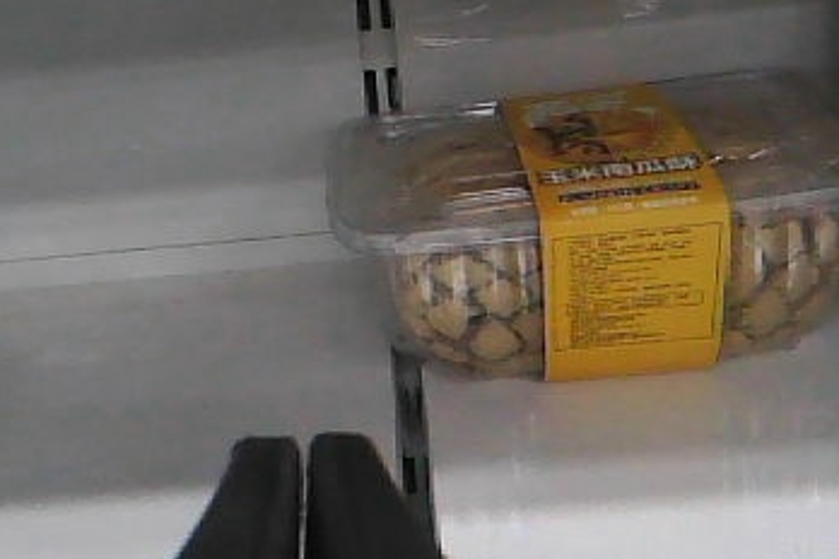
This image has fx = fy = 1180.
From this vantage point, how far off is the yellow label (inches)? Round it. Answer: About 19 inches
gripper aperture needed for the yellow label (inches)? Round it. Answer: About 3 inches
